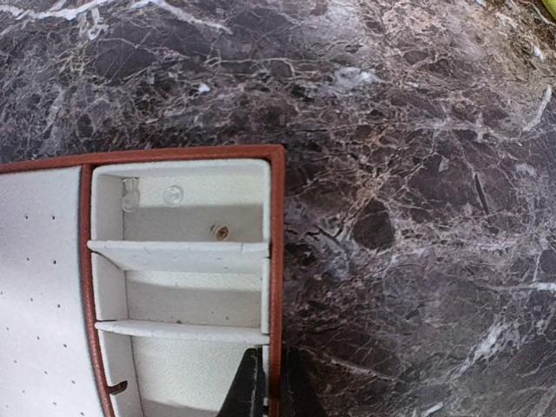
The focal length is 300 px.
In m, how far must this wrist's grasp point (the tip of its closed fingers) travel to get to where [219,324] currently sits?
0.02

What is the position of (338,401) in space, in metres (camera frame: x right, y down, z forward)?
(0.027, 0.075, 0.097)

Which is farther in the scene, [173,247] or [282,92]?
[282,92]

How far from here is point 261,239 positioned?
0.10 meters

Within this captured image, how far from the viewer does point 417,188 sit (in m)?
0.10

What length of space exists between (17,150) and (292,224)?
13.0 cm

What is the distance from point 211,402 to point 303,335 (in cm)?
4.5

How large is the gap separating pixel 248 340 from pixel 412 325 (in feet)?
0.20

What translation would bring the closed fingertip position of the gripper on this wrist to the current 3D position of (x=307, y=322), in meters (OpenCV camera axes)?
(0.013, -0.012, 0.005)

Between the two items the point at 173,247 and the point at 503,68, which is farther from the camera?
the point at 503,68

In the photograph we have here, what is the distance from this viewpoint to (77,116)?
10.3 cm

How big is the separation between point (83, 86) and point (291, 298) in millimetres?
120

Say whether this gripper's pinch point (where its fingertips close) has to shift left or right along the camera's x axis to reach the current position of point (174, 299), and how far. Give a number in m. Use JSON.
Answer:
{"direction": "left", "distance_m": 0.034}

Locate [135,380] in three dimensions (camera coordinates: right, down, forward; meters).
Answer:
(-0.053, 0.067, 0.095)

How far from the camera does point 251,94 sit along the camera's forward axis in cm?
10.1

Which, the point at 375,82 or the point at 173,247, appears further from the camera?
the point at 375,82

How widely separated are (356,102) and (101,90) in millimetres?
101

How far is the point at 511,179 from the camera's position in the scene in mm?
97

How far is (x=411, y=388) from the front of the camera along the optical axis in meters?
0.10

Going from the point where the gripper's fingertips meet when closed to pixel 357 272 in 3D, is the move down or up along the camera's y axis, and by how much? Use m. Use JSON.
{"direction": "up", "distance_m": 0.030}

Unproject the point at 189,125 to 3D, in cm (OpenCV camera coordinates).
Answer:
(-2.9, -3.0, 10.1)

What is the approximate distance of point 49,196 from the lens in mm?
80

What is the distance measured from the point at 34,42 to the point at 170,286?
0.14m

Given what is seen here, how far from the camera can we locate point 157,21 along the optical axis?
4.04 inches

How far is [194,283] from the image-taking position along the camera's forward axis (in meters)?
0.10
